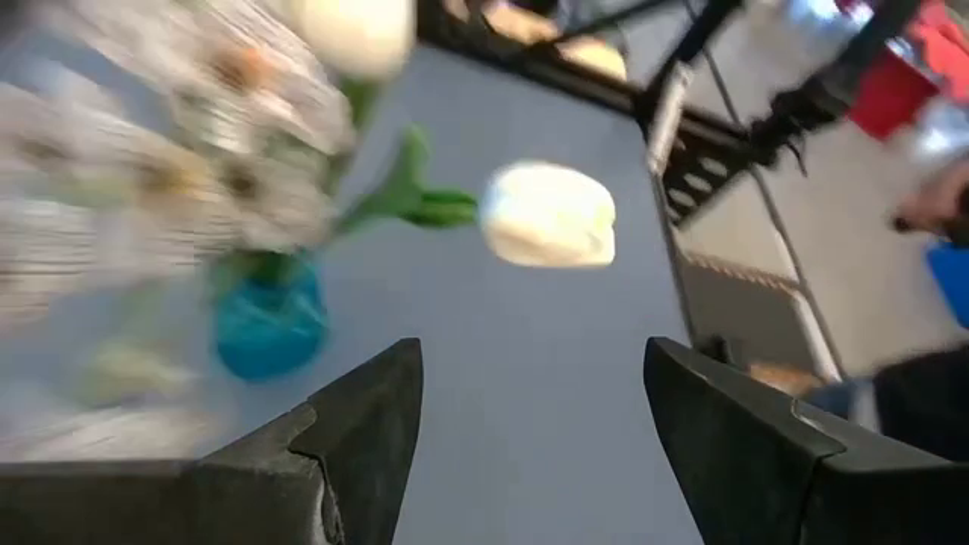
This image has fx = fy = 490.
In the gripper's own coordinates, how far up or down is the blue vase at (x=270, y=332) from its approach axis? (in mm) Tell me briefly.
You'd move 78 millimetres down.
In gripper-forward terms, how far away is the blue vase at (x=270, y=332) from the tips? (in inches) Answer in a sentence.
Counting only the direction the gripper points, the blue vase at (x=270, y=332) is ahead of the jaw tips by 6.8 inches.
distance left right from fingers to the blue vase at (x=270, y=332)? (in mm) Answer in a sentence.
Compared with the fingertips, the blue vase at (x=270, y=332) sits off to the side by 145 millimetres to the left.
